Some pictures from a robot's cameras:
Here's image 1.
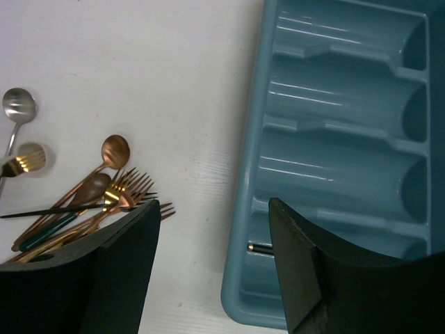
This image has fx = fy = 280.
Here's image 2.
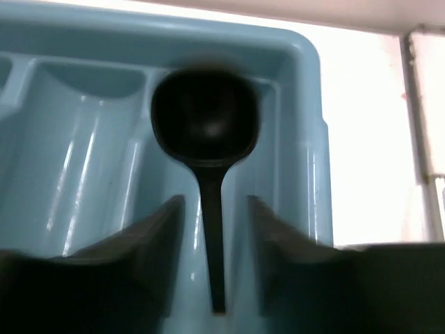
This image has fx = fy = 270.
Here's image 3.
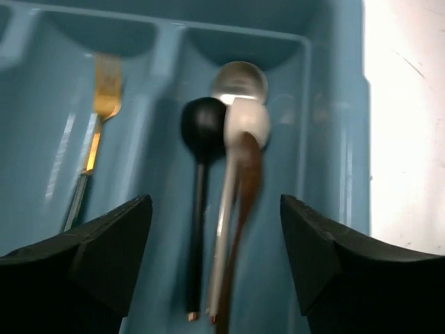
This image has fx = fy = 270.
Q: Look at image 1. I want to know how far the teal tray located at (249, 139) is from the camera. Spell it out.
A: Three hundred forty-two millimetres
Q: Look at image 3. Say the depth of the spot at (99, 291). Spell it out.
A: Ninety millimetres
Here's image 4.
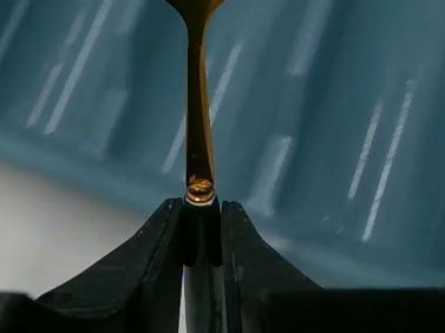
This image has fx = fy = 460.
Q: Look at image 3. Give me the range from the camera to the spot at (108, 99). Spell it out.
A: Two hundred forty-one millimetres
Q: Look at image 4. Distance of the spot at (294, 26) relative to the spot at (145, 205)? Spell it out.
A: One hundred eighty millimetres
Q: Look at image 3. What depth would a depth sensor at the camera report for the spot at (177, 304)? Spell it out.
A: Two hundred four millimetres
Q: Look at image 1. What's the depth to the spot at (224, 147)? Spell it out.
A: Four hundred thirty-one millimetres
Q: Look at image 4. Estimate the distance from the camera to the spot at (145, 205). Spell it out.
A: Two hundred forty-nine millimetres
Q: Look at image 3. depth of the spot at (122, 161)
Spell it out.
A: One hundred sixty-six millimetres
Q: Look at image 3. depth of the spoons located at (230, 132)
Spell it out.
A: Two hundred six millimetres
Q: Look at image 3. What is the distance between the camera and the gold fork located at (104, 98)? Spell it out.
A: Two hundred forty-one millimetres
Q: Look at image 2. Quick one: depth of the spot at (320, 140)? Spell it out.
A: One hundred ninety-three millimetres
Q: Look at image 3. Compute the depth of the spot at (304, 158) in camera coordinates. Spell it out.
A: One hundred eighty-six millimetres
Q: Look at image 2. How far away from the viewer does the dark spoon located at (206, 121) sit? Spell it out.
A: One hundred fifteen millimetres
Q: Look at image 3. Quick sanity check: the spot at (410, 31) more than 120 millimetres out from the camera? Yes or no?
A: Yes
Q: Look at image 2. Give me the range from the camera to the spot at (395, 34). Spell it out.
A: Three hundred fifty-one millimetres
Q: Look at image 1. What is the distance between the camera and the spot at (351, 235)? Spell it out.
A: Three hundred eighty-eight millimetres
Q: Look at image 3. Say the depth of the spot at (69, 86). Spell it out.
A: Two hundred thirty-eight millimetres
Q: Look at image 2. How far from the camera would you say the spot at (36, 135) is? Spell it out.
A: Two hundred forty-two millimetres
